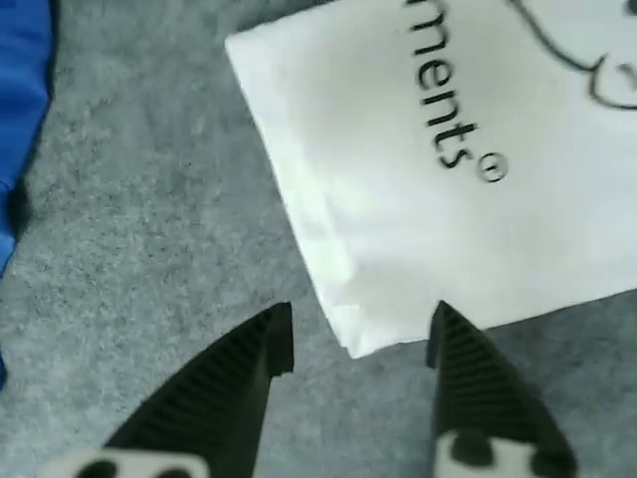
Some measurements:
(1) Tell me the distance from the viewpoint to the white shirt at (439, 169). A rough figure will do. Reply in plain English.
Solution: I'd estimate 179 millimeters.
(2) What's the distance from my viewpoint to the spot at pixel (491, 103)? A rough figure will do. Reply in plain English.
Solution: That's 169 millimeters.
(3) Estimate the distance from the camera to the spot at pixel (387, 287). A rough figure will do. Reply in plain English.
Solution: The camera is 200 millimeters from the spot at pixel (387, 287).
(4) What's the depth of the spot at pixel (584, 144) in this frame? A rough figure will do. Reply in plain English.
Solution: 175 millimeters from the camera.
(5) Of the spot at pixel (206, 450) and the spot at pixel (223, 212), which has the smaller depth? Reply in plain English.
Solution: The spot at pixel (206, 450) is in front.
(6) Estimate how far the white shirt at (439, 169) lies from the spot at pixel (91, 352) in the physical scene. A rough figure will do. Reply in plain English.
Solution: Looks like 181 millimeters.
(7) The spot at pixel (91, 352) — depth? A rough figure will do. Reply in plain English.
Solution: 220 millimeters, roughly.
